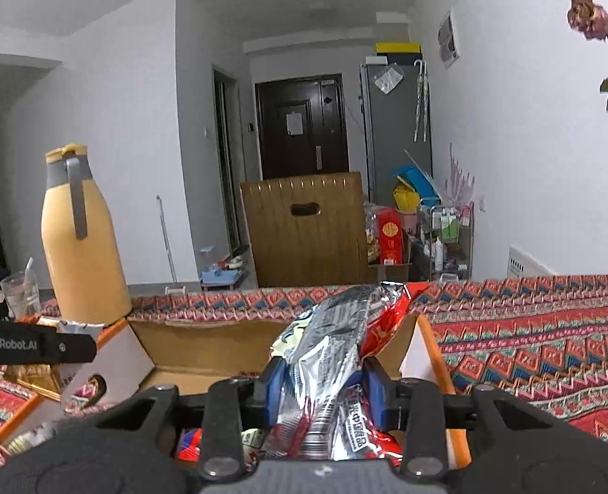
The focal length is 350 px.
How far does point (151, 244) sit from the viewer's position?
2.815 metres

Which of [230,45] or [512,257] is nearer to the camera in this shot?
[512,257]

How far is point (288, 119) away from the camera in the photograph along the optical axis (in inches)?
179.80

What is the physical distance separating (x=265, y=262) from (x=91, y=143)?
2.583 m

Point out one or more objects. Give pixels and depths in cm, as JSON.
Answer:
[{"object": "crisp bag", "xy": [343, 343], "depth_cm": 12.7}]

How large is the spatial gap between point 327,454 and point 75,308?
0.557m

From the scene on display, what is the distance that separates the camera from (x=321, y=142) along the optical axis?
15.095ft

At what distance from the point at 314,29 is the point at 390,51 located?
68.16 inches

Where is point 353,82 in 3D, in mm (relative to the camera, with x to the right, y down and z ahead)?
(637, -2245, 4295)

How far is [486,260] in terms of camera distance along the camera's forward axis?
1.617 meters

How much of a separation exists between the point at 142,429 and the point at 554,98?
125.5 centimetres

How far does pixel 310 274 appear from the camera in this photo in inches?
44.25

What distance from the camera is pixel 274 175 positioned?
477.9cm

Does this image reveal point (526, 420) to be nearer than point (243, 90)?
Yes

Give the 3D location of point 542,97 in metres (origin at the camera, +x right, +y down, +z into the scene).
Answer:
(0.803, -0.546, 0.907)

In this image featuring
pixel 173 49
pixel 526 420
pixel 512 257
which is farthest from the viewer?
pixel 173 49

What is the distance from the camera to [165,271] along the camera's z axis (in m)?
2.867

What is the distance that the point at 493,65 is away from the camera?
1.255 metres
